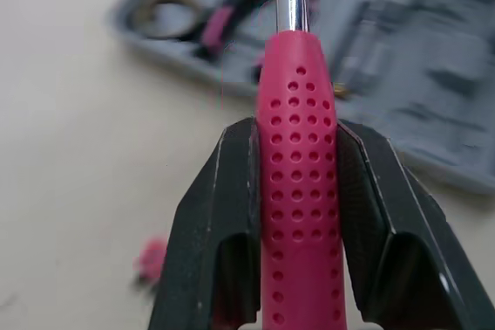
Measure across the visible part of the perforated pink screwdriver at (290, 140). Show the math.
Real size ≈ 1.9 cm
Opposite edges: (260, 142), (335, 139)
Apparent size = √((335 - 260)² + (142 - 139)²) = 75 px
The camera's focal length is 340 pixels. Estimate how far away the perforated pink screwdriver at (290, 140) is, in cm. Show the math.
Distance = focal length · real size / apparent size = 340 · 1.9 / 75 = 8.6 cm
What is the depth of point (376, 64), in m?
0.218
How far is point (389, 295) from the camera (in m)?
0.062
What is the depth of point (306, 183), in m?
0.081
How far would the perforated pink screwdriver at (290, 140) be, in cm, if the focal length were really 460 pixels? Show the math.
Distance = focal length · real size / apparent size = 460 · 1.9 / 75 = 11.7 cm
